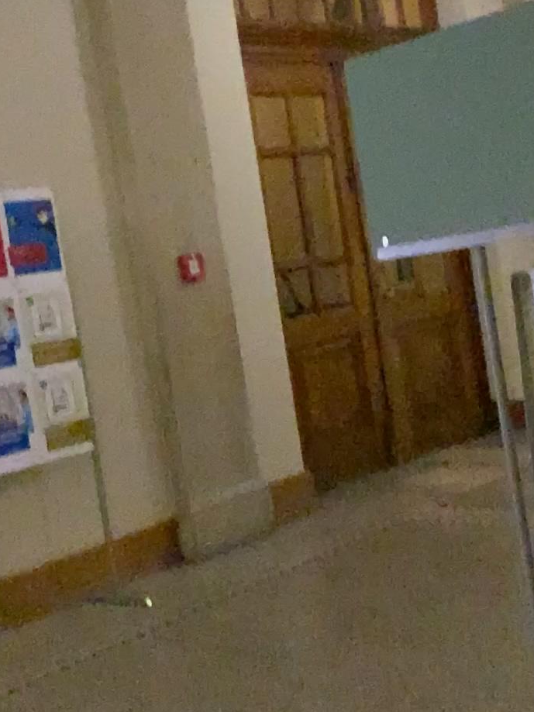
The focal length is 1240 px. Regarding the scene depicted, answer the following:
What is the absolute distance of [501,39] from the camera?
7.10 feet

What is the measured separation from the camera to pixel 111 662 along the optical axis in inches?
193

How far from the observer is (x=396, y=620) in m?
4.89

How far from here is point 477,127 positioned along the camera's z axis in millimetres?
2225

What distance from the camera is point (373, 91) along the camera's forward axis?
238cm

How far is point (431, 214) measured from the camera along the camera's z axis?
2313 millimetres
